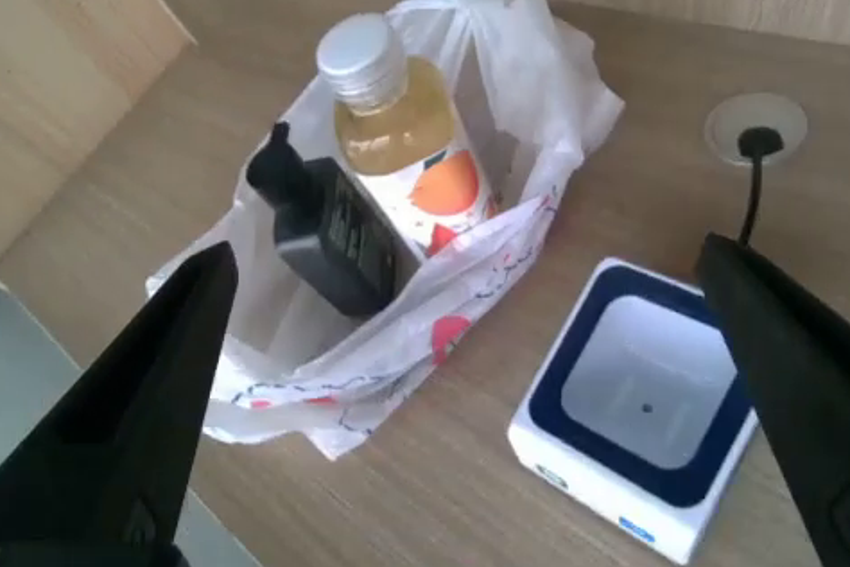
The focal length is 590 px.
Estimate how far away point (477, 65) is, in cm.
40.6
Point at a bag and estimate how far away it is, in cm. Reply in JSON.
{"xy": [320, 372], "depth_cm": 33.8}
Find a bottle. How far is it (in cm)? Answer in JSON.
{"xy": [404, 144], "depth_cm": 30.8}
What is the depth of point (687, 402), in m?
0.261
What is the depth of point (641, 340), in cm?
27.9
